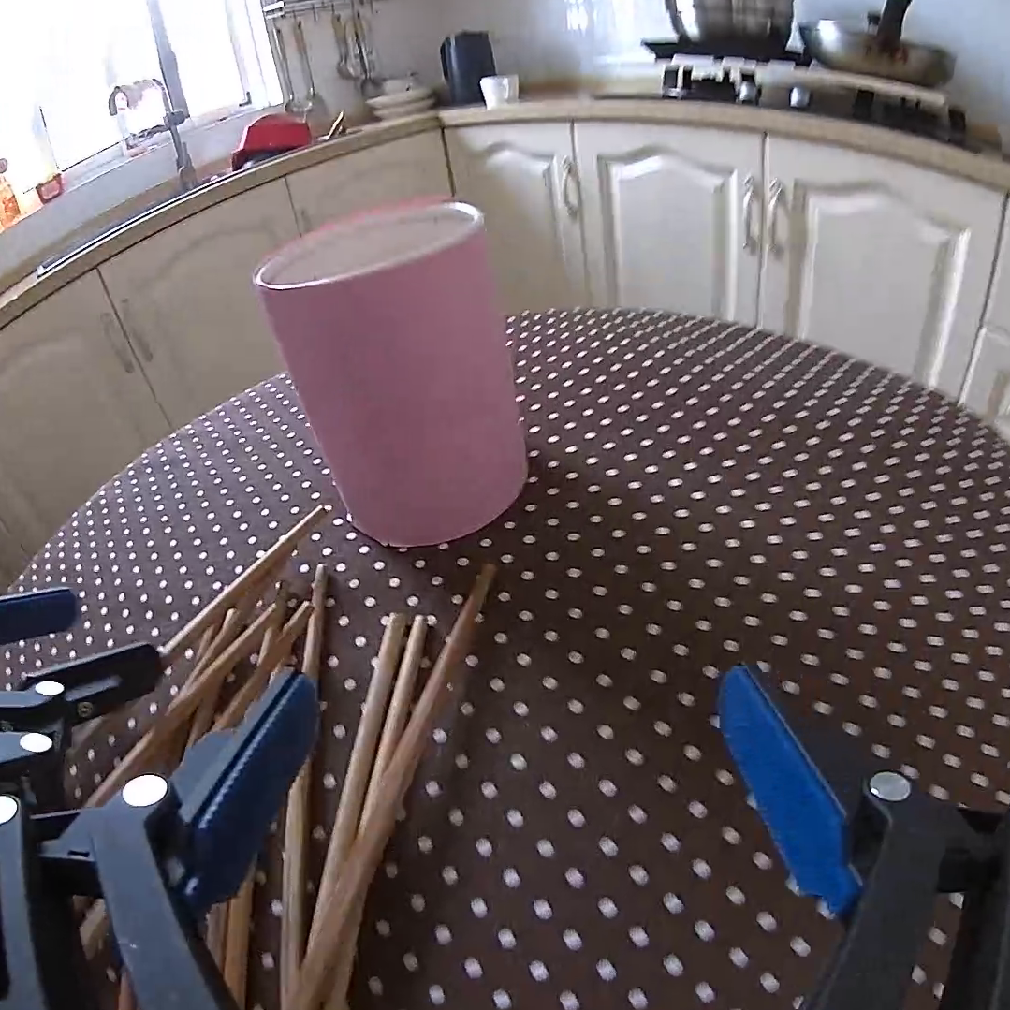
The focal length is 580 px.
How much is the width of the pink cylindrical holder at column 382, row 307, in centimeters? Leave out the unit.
7.2

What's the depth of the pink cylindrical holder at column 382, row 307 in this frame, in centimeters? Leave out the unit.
15.2

